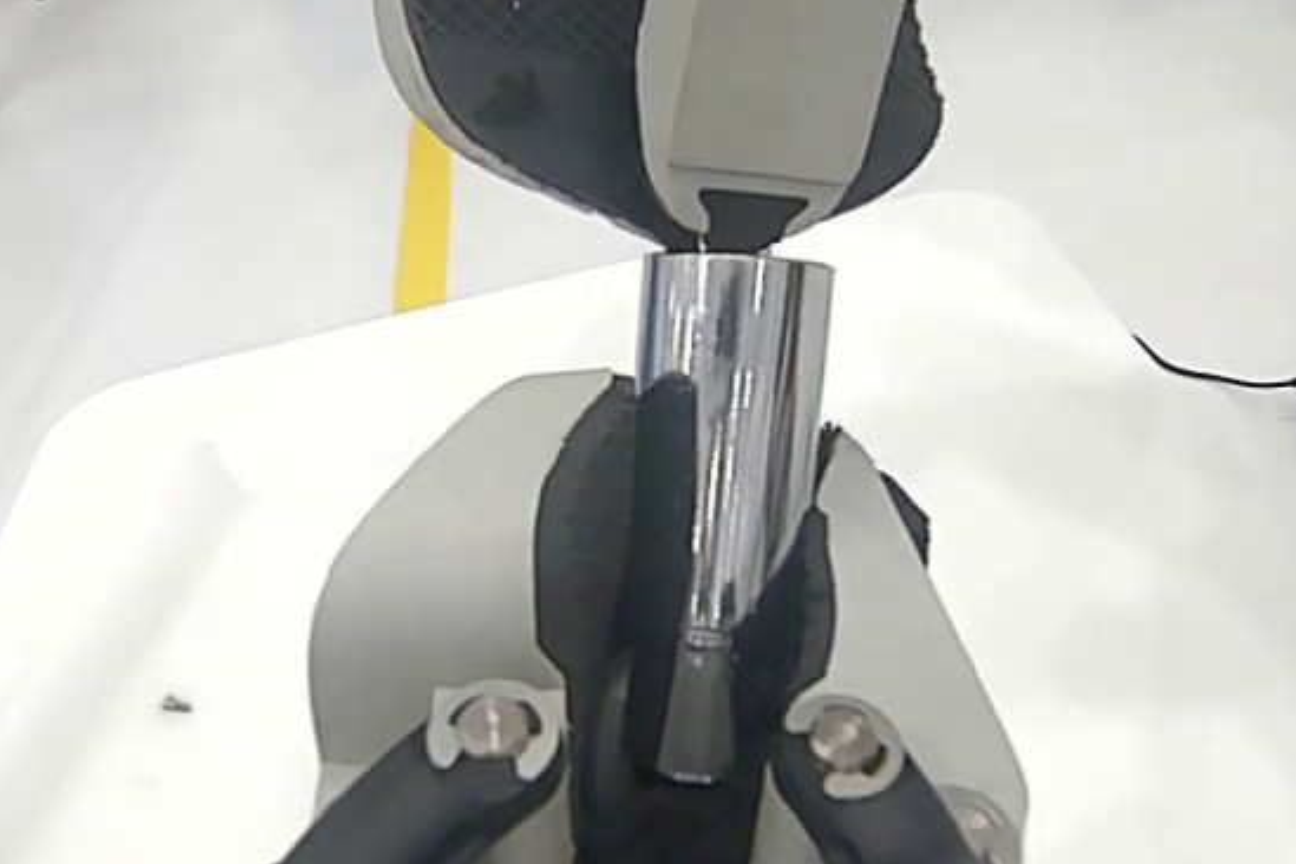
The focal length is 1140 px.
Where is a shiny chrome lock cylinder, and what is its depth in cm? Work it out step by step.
Location: (742, 367)
Endpoints: (706, 777), (740, 254)
Size in the image = √((740 - 706)² + (777 - 254)²) = 524 px
Physical size ≈ 5.0 cm
Depth = focal length · physical size / size in the image = 1140 · 5.0 / 524 = 10.9 cm
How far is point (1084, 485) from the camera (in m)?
0.48
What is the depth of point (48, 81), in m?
3.64
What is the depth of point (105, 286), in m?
2.33
